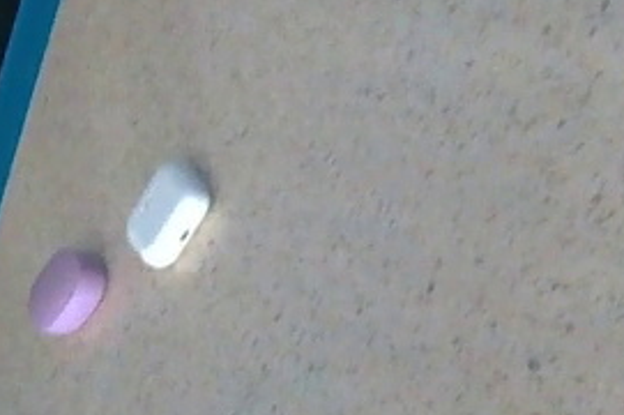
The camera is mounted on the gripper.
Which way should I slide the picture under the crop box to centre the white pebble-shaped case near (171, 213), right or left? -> right
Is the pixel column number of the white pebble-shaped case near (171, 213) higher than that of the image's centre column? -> no
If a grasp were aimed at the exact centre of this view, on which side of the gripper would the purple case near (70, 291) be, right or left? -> left
